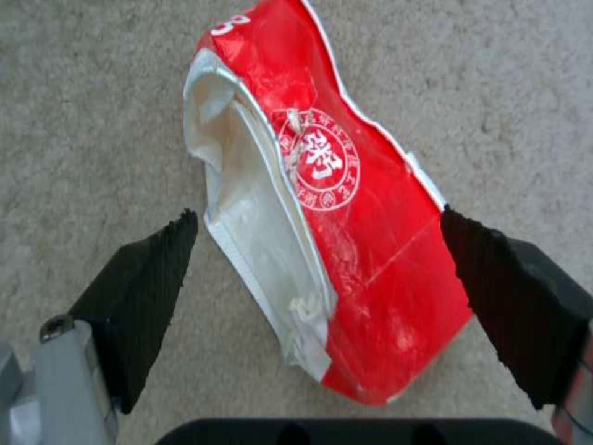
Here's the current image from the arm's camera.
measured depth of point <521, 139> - 18.7cm.
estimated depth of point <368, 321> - 11.2cm.
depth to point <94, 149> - 14.3cm.
